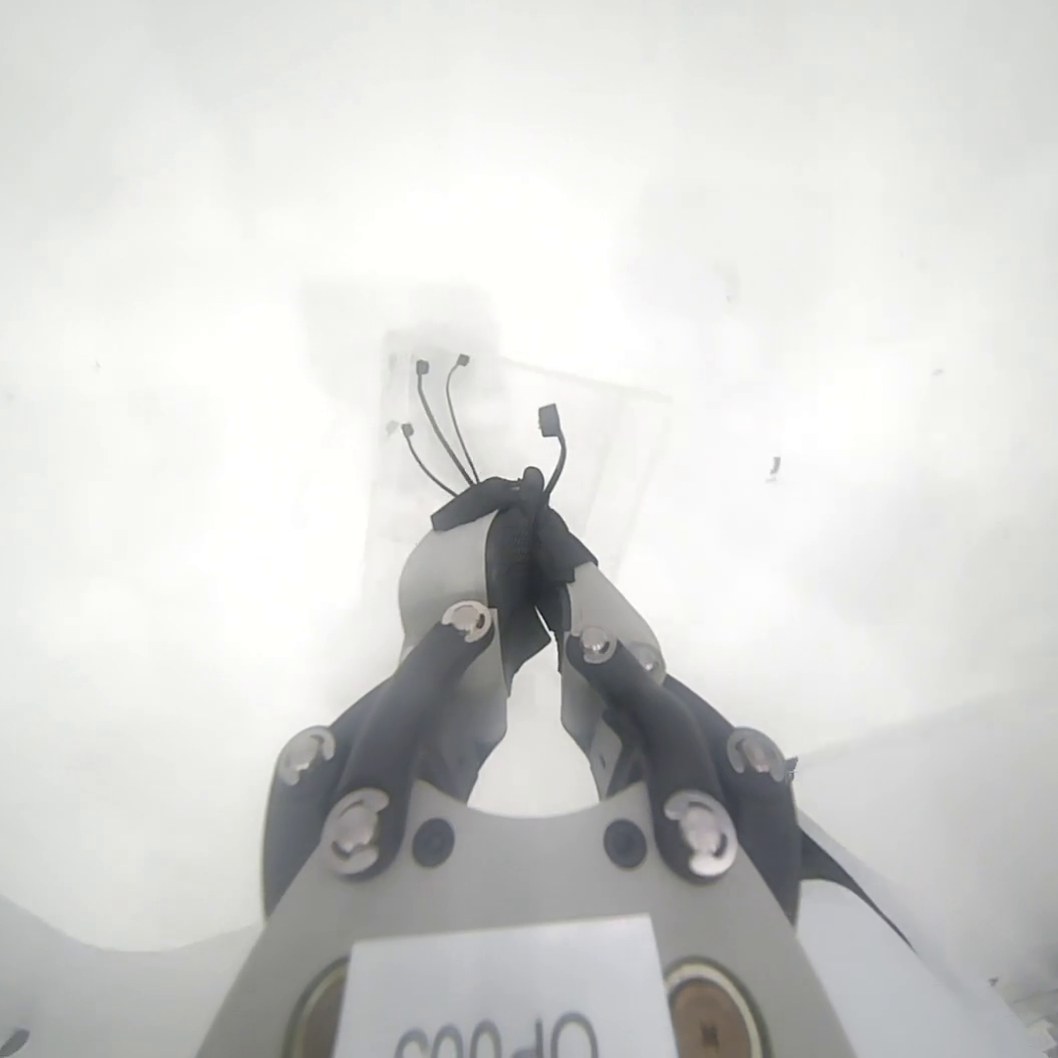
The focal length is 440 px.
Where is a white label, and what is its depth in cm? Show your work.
Pixel: (563, 990)
Edges: (347, 986), (663, 986)
Size in the image = 663 - 347 = 316 px
Actual size ≈ 3.3 cm
Depth = focal length × actual size / size in the image = 440 × 3.3 / 316 = 4.6 cm
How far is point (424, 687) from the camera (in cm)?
8.1
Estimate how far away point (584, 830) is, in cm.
6.1
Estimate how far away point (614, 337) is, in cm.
17.5
